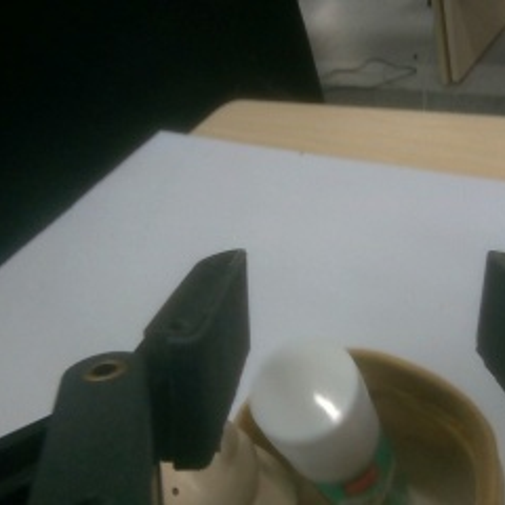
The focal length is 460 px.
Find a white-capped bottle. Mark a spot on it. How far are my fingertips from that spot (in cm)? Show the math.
Where the fingertips would meet: at (359, 279), depth ~ 11.2 cm
White-capped bottle: at (320, 411), depth ~ 9.7 cm
Ahead = object depth - fingertip depth = 9.7 - 11.2 = -1.5 cm
Right of the fingertips ~ -0.9 cm
Down from the fingertips ~ 2.7 cm
Total distance = sqrt(ahead**2 + right**2 + down**2) = sqrt((-1.5)**2 + (-0.9)**2 + 2.7**2) = 3.2 cm
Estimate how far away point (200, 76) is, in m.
1.031
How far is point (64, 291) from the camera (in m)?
0.339
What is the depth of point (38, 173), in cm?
84.7
